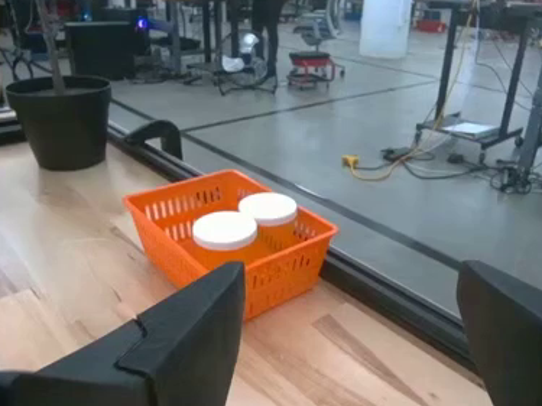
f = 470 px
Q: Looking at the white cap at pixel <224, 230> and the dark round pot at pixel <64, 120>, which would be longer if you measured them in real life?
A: The dark round pot
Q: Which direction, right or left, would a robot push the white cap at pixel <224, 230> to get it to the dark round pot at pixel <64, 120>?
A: Left
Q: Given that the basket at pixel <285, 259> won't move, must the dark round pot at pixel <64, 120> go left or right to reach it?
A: Right
